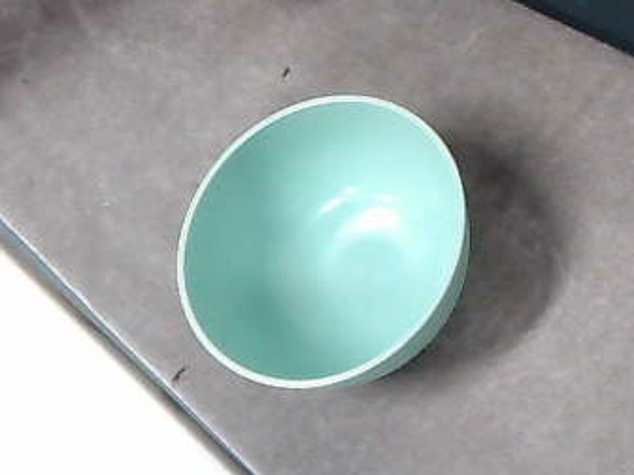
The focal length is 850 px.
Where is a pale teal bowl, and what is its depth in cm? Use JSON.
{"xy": [325, 236], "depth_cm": 38.3}
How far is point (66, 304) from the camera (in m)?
0.433
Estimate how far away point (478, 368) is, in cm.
34.5
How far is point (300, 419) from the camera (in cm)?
36.7
